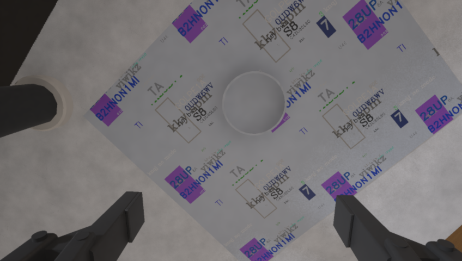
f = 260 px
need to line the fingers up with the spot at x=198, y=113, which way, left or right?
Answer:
left
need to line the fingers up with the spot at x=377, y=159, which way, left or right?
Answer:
right
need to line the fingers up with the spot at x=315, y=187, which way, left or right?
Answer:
right
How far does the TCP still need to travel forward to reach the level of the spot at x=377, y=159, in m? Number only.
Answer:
0.320
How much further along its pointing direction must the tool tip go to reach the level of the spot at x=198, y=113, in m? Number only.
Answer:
0.313
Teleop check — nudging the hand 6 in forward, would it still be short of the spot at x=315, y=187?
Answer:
Yes
